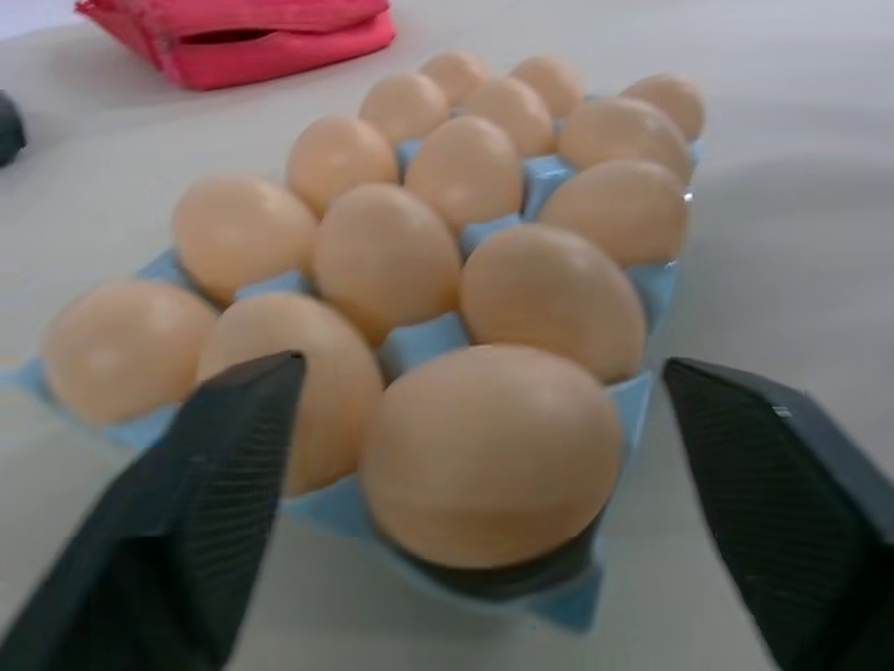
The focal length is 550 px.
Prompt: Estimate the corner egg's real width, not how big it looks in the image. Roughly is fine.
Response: 43 millimeters

